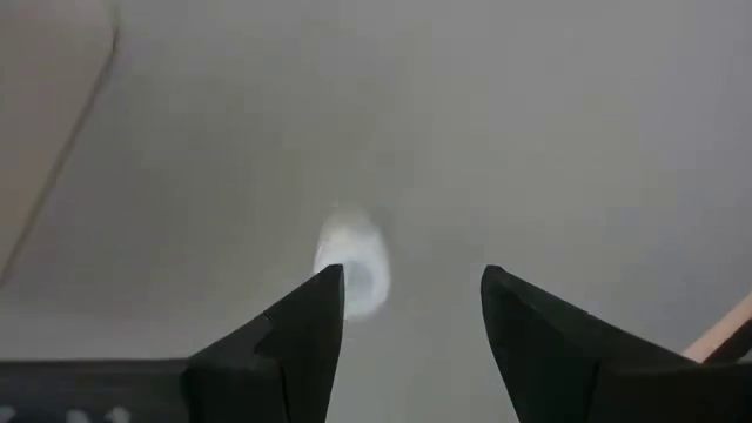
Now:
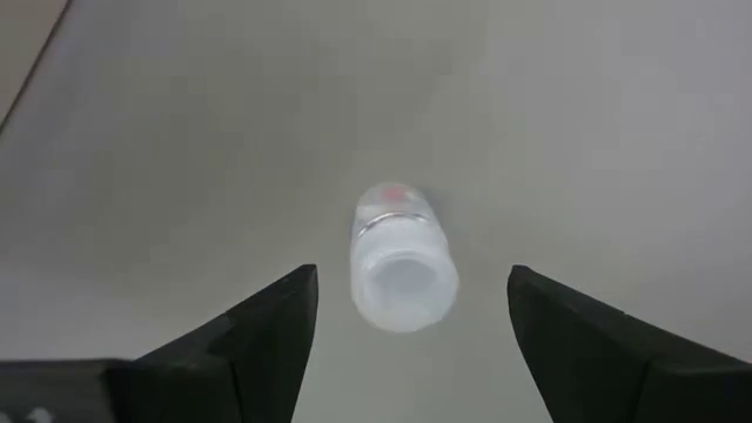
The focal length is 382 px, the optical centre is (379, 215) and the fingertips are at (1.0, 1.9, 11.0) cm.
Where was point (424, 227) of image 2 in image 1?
[376, 245]
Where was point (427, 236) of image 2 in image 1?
[377, 251]
